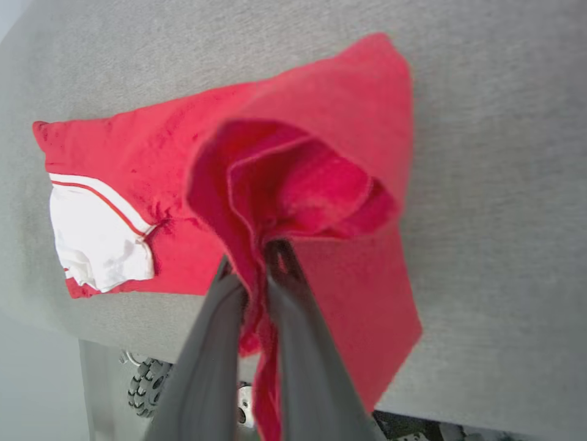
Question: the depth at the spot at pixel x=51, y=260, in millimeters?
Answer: Roughly 335 millimeters from the viewpoint.

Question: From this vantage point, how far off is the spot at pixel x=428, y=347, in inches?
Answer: I'd estimate 7 inches.

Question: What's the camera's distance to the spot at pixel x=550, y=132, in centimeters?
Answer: Estimated at 14 centimeters.

